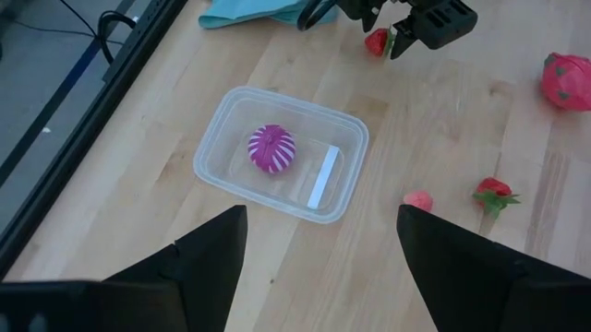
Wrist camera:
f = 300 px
How much is the width of the pink-and-purple striped ball?
(a) 26 mm
(b) 55 mm
-> (b) 55 mm
How far off is the pink-and-purple striped ball from whoever took this picture?
(a) 158 mm
(b) 330 mm
(c) 476 mm
(d) 228 mm
-> (b) 330 mm
